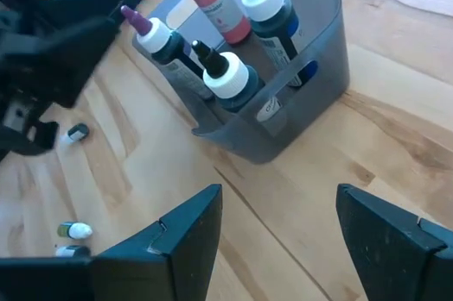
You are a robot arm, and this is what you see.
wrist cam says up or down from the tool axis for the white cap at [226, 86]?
Camera frame says up.
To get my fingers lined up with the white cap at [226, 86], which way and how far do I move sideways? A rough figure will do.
31 millimeters left or so.
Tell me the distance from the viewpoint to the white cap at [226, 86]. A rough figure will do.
It's roughly 177 millimeters from the lens.
